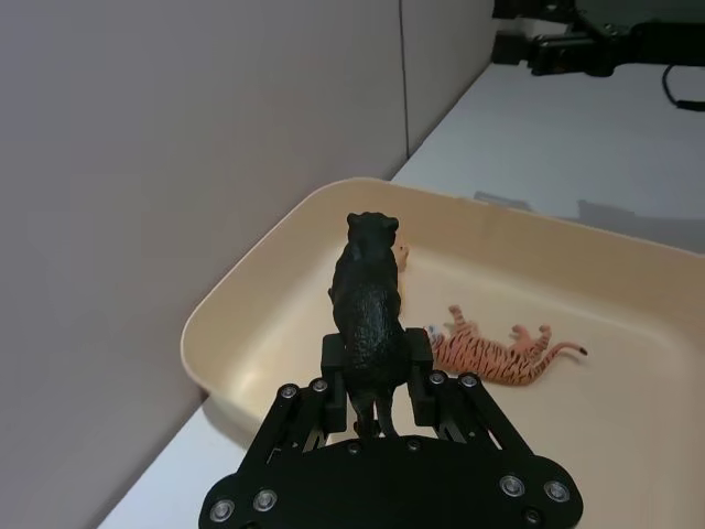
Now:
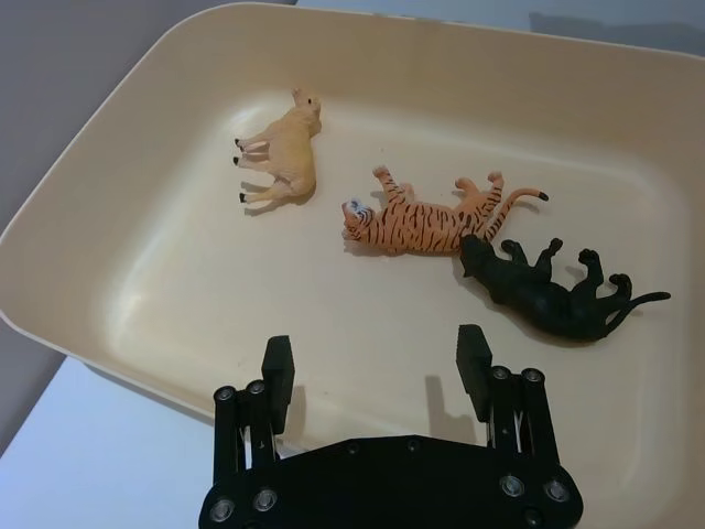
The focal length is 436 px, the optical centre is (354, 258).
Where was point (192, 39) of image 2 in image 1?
[332, 197]
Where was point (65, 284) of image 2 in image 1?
[216, 351]
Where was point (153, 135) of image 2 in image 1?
[292, 256]
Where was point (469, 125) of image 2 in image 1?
[527, 283]
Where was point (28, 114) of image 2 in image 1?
[231, 236]
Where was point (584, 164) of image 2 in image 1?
[621, 329]
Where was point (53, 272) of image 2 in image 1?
[212, 340]
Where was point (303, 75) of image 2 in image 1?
[403, 229]
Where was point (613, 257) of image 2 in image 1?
[641, 409]
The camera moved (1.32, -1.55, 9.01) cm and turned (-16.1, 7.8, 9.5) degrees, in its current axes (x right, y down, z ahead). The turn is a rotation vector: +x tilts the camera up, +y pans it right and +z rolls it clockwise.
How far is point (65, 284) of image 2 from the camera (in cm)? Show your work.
In image 1: (216, 351)
Lens distortion: small
Without the rotation = (216, 351) rotated by (16.1, -7.8, -9.5) degrees = (160, 256)
Disparity in x = 160 - 65 = 95 px
Pixels from centre = 160 - 354 = -194 px
Depth = (focal length · move right - pixels from centre · move ahead) / disparity = (436 · 1.32 - (-194) · 9.01) / 95 = (575.52 - (-1747.94)) / 95 = 2323.46 / 95 = 24.5 cm
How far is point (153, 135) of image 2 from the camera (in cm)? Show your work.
In image 1: (292, 256)
Lens distortion: small
Without the rotation = (292, 256) rotated by (16.1, -7.8, -9.5) degrees = (216, 145)
Disparity in x = 216 - 153 = 63 px
Pixels from centre = 216 - 354 = -138 px
Depth = (focal length · move right - pixels from centre · move ahead) / disparity = (436 · 1.32 - (-138) · 9.01) / 63 = (575.52 - (-1243.38)) / 63 = 1818.9 / 63 = 28.9 cm
